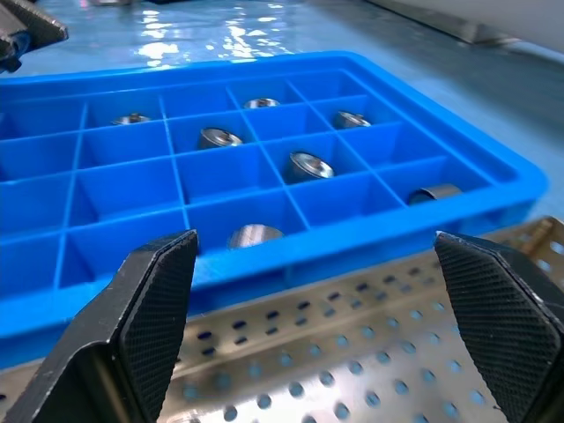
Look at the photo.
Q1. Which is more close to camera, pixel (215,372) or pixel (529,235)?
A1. Pixel (215,372)

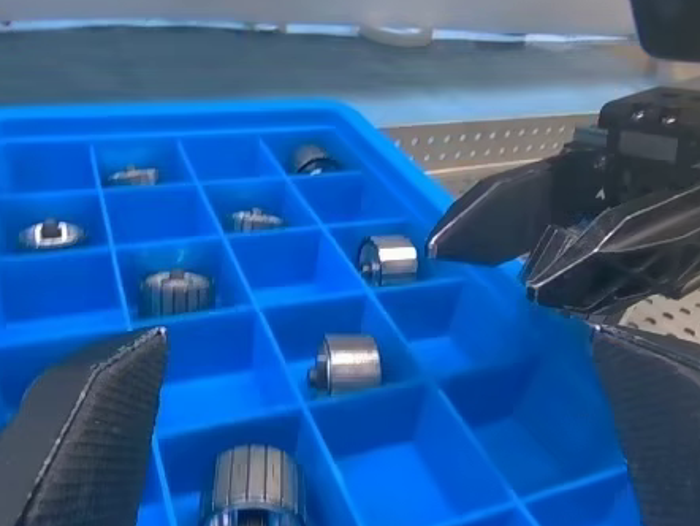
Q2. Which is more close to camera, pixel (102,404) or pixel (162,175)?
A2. Pixel (102,404)

